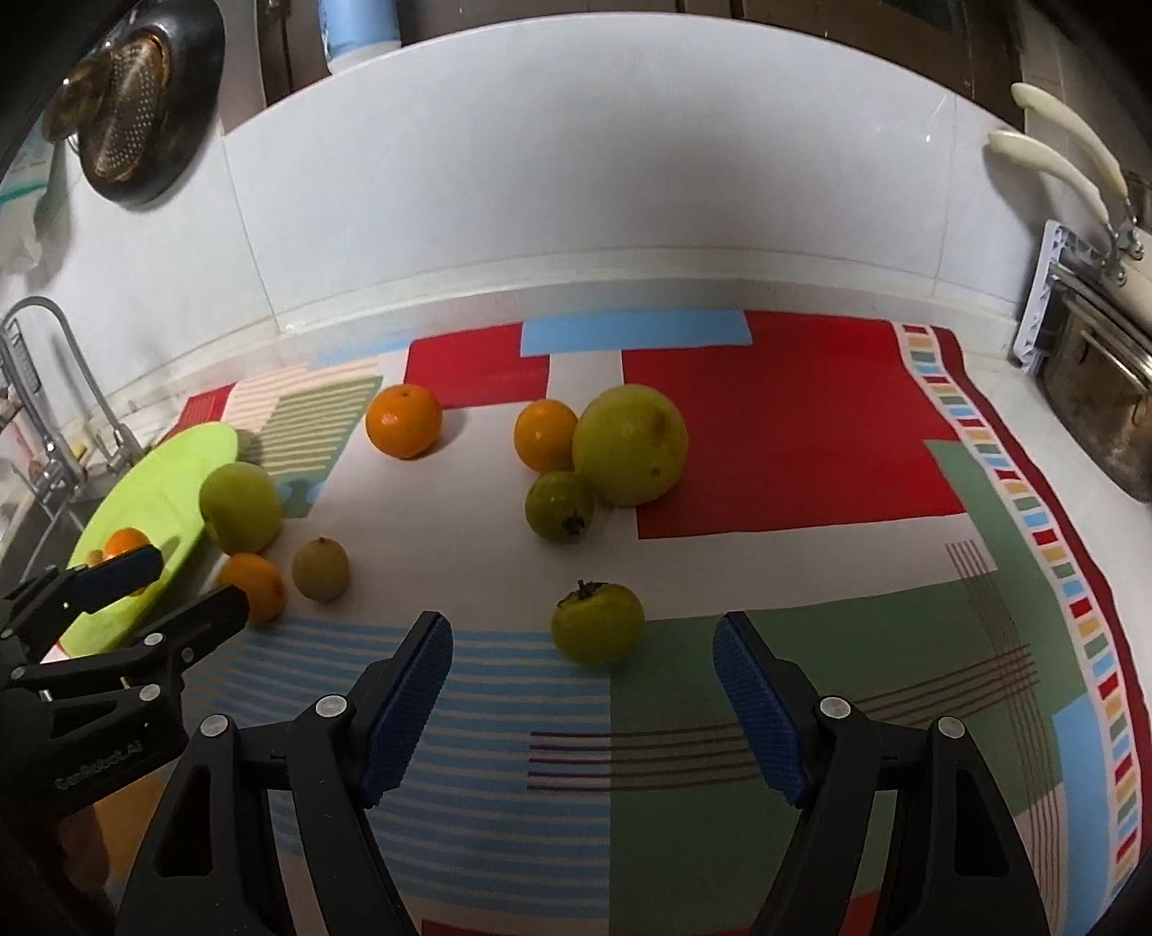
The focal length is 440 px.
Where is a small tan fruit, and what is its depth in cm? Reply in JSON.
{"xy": [322, 560], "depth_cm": 15.8}
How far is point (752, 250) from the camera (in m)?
0.275
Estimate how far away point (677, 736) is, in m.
0.122
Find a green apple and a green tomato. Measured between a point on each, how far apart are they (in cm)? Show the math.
Green apple: at (630, 443), depth ≈ 16.3 cm
Green tomato: at (597, 625), depth ≈ 12.9 cm
Gap in the image plane ≈ 5.9 cm
Depth gap = 16.3 - 12.9 = 3.4 cm
Total distance = √(gap in the image plane² + depth gap²) = √(5.9² + 3.4²) = 6.8 cm
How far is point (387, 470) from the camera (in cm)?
22.5
